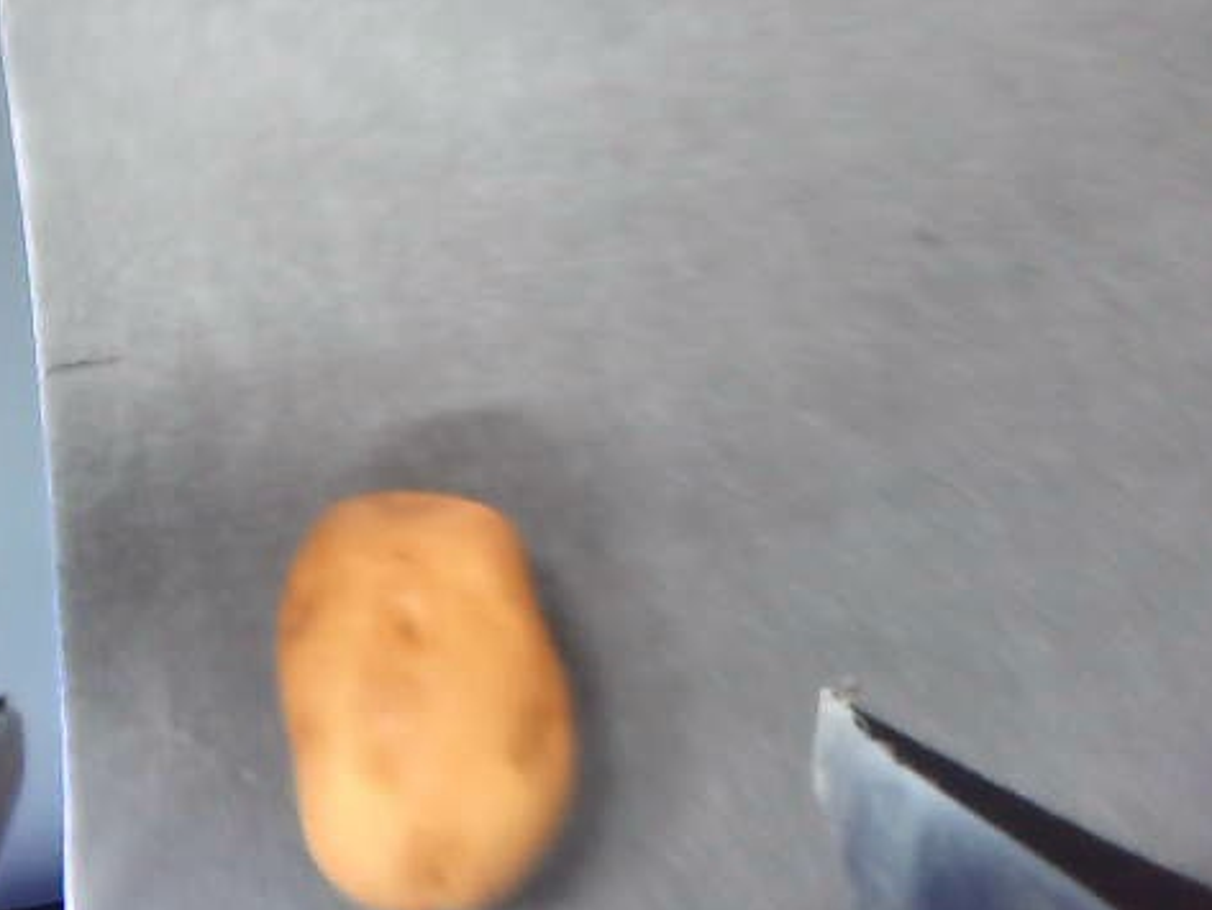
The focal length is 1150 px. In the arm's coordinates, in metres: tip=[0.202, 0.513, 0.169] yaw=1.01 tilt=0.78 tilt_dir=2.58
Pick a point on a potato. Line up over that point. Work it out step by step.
Potato: at (429, 719)
Going straight down, the gripper lands at: (431, 841)
Error right in the image: about -0.001 m
Error up in the image: about 0.024 m
Image right, in the arm's axes = (cos(yaw), sin(yaw)) = (cos(1.01), sin(1.01)) = (0.532, 0.847)
Image up, in the arm's axes = (-sin(yaw), cos(yaw)) = (-0.847, 0.532)
Move = error right * image right + error up * image up = -0.001 * (0.532, 0.847) + 0.024 * (-0.847, 0.532) = (-0.021, 0.012) m
Goal = tip + move = (0.202, 0.513) + (-0.021, 0.012) = (0.181, 0.525) m
Length of the move = sqrt((-0.021)^2 + 0.012^2) = 0.024 m
Lined up already (within 0.02 m)? 0.024 >= 0.02, so no
